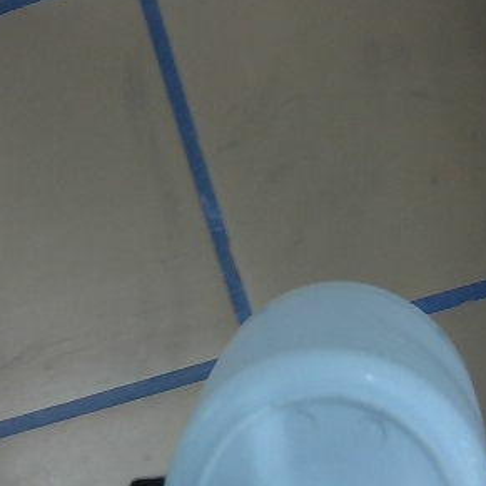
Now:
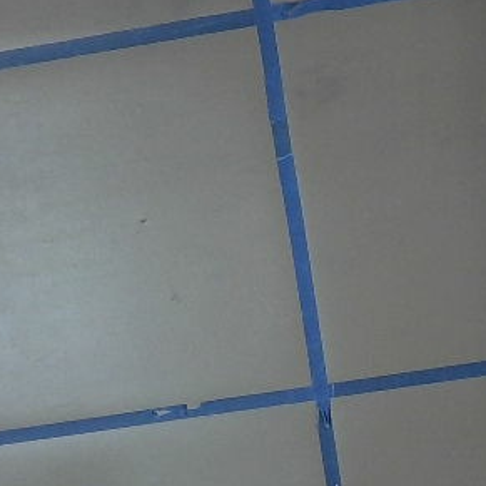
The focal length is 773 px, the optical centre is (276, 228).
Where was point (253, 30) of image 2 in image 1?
hidden
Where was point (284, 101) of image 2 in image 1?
hidden
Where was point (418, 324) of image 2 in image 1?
out of view
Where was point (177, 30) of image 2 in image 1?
[174, 380]
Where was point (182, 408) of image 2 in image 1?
out of view
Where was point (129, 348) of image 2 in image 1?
out of view
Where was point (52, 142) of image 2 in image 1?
out of view
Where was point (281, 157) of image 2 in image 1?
out of view
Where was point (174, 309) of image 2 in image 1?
out of view
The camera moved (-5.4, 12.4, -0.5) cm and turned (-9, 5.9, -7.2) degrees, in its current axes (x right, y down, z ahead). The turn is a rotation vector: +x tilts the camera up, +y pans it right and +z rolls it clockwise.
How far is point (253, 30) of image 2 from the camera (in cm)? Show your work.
Same point in image 1: hidden, so can't triangulate
Depth by eye ≈ 45.7 cm
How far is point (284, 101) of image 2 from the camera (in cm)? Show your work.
Same point in image 1: hidden, so can't triangulate
Depth by eye ≈ 46.5 cm
